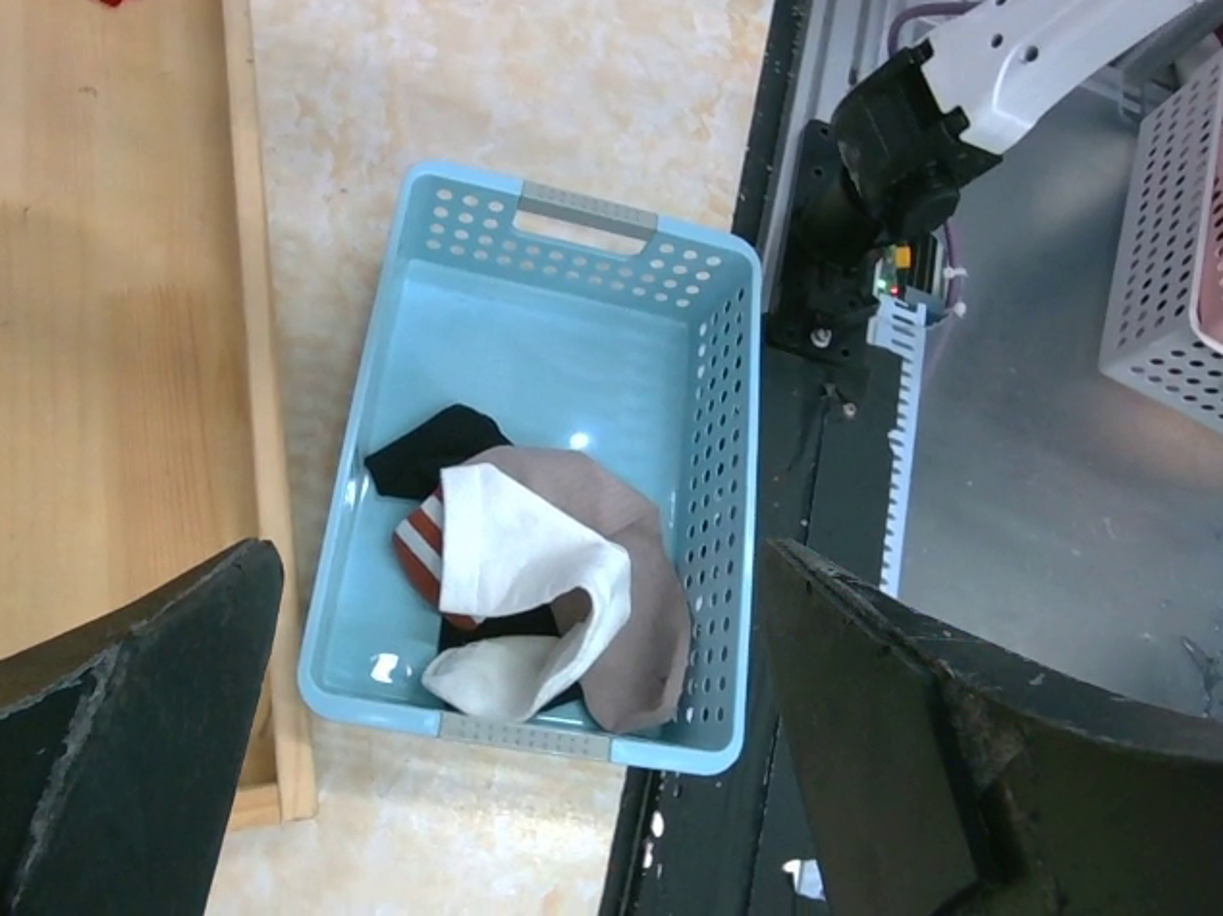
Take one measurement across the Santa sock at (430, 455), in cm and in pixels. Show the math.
Physical size ≈ 7.7 cm
Opposite edges: (376, 489), (491, 418)
Size in pixels = sqrt((491 - 376)^2 + (489 - 418)^2) = 135 px
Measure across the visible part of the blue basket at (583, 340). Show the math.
Physical size ≈ 29.2 cm
Opposite edges: (513, 746), (604, 204)
Size in pixels = sqrt((604 - 513)^2 + (746 - 204)^2) = 550 px
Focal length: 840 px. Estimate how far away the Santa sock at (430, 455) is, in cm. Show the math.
Distance = focal length * physical size / size in pixels = 840 * 7.7 / 135 = 47.9 cm
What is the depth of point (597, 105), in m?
0.601
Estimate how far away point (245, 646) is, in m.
0.132
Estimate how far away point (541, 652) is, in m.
0.444
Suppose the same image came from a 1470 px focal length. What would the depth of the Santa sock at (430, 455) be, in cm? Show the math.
Distance = focal length * physical size / size in pixels = 1470 * 7.7 / 135 = 83.8 cm
